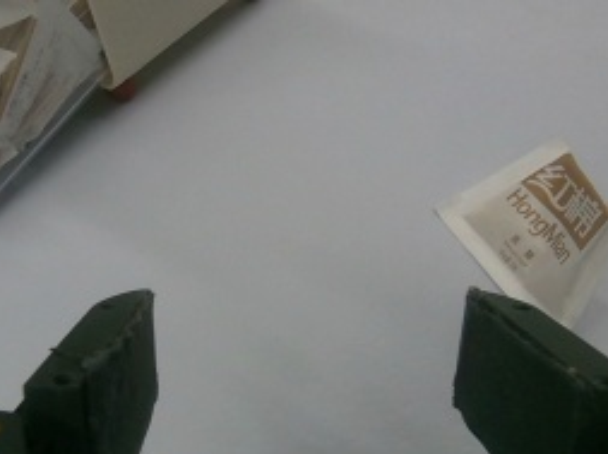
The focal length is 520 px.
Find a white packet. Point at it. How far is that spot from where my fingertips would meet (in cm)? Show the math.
Where the fingertips would meet: pixel (300, 318), depth ≈ 11.2 cm
White packet: pixel (534, 222), depth ≈ 17.9 cm
Forward = object depth - fingertip depth = 17.9 - 11.2 = 6.7 cm
Right of the fingertips ≈ 8.6 cm
Down from the fingertips ≈ -2.9 cm
Distance = √(forward² + right² + down²) = √(6.7² + 8.6² + (-2.9)²) = 11.3 cm
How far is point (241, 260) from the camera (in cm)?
19.9
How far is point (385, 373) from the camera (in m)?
0.166
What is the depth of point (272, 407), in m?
0.163
